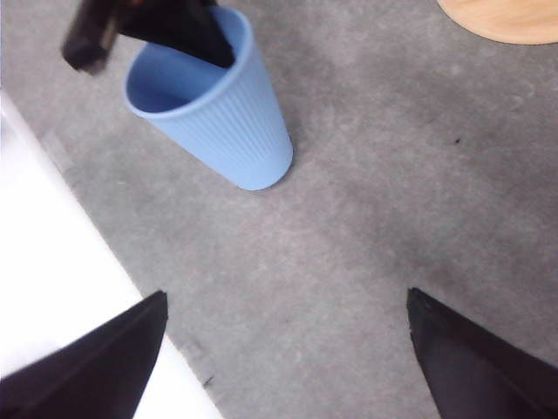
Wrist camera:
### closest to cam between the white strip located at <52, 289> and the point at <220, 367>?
the point at <220, 367>

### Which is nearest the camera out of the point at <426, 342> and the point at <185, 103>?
the point at <426, 342>

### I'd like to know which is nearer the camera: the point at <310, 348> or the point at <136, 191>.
the point at <310, 348>

